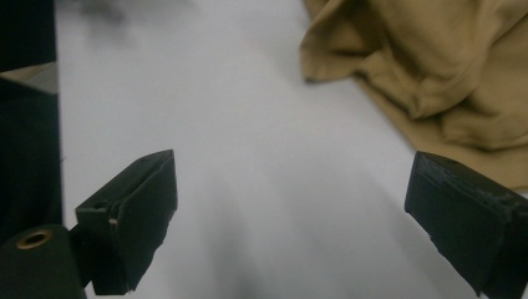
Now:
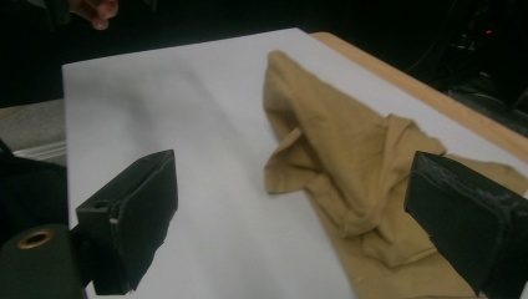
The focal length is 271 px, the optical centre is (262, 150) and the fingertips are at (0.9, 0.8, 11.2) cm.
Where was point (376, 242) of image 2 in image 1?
[466, 119]
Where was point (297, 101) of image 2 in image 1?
out of view
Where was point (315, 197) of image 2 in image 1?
[370, 79]
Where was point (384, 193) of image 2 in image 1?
[484, 45]
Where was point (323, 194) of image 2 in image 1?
[381, 74]
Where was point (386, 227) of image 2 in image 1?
[486, 93]
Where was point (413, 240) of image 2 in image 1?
[523, 115]
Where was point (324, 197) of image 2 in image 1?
[383, 77]
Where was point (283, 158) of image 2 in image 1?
[324, 36]
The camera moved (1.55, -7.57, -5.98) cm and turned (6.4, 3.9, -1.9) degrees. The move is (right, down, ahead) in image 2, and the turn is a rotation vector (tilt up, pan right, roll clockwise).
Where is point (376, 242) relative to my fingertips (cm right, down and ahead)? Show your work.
Same point in image 1: (466, 119)
Lens distortion: small
Corrected for the turn = (466, 119) rotated by (-6.4, -3.9, 1.9) degrees = (438, 156)
Parallax in y = 156 - 242 = -86 px
Pixels from centre = 156 - 150 = 6 px
Depth = (focal length * move down - pixels from centre * move ahead) / parallax = (271 * (-7.57) - 6 * (-5.98)) / (-86) = (-2051.47 - (-35.88)) / (-86) = -2015.59 / (-86) = 23.4 cm
Right of the camera = (x - centre x) * depth / focal length = (376 - 262) * 23.4 / 271 = 9.8 cm
Down from the camera = (y - centre y) * depth / focal length = (242 - 150) * 23.4 / 271 = 7.9 cm
From the fingertips = (right, down, depth) - fingertips = (9.8, 7.9, 23.4) - (0.9, 0.8, 11.2) = (8.9, 7.1, 12.2) cm
Would closing now pinch that exact spot? no
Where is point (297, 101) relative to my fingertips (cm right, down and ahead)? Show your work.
Same point in image 1: out of view, so can't triangulate
Depth: about 24.9 cm
Right of the camera = (x - centre x) * depth / focal length = (297 - 262) * 24.9 / 271 = 3.2 cm
Down from the camera = (y - centre y) * depth / focal length = (101 - 150) * 24.9 / 271 = -4.5 cm
From the fingertips = (right, down, depth) - fingertips = (3.2, -4.5, 24.9) - (0.9, 0.8, 11.2) = (2.3, -5.3, 13.7) cm
Would closing now pinch that exact spot? no
